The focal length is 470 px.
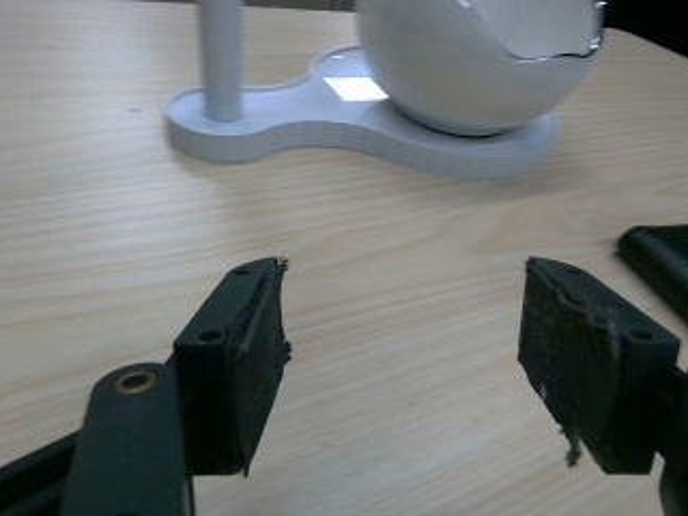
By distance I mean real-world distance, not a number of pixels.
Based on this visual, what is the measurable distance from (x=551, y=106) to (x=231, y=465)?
24.0cm

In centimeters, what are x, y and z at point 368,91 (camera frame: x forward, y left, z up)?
(29.2, -1.6, 10.5)

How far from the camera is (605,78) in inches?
19.16

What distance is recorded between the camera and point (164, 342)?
149mm

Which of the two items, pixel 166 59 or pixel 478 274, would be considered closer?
pixel 478 274

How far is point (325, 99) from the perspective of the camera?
0.27 meters

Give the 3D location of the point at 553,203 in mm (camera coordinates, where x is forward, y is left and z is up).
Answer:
(259, -119, 31)

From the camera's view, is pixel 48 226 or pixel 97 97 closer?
pixel 48 226

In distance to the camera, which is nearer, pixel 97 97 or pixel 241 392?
pixel 241 392

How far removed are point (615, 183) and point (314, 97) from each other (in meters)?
0.20

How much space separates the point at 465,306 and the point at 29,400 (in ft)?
0.48

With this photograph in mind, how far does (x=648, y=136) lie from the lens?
375 millimetres

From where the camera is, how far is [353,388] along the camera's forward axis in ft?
0.48

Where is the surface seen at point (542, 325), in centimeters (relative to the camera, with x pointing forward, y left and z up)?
(8.8, -3.8, -1.3)

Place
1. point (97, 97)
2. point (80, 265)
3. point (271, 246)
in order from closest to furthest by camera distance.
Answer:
point (80, 265)
point (271, 246)
point (97, 97)

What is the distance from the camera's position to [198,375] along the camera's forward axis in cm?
6.8

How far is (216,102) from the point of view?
0.772 ft

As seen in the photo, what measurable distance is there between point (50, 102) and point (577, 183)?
0.991ft

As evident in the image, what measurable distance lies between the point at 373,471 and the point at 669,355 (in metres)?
0.09

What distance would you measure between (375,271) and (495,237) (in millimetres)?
71

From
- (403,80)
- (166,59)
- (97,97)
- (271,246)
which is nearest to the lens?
(271,246)

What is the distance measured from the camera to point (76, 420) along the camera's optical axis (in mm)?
127

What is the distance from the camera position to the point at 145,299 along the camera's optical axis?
16.0cm
